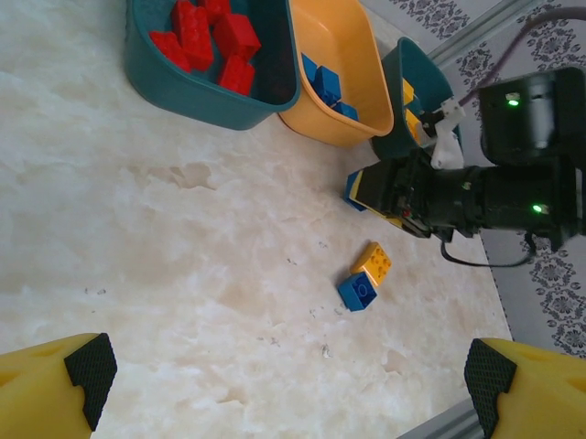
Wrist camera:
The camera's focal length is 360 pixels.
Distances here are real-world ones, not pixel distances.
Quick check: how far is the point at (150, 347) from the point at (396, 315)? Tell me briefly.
That's roughly 30.4 centimeters.
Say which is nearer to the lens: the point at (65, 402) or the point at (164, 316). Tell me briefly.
The point at (65, 402).
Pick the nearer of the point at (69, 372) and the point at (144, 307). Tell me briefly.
That would be the point at (69, 372).
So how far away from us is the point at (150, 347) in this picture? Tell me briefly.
I'd say 25.9 centimeters.
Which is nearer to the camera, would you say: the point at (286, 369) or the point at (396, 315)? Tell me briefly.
The point at (286, 369), I think.
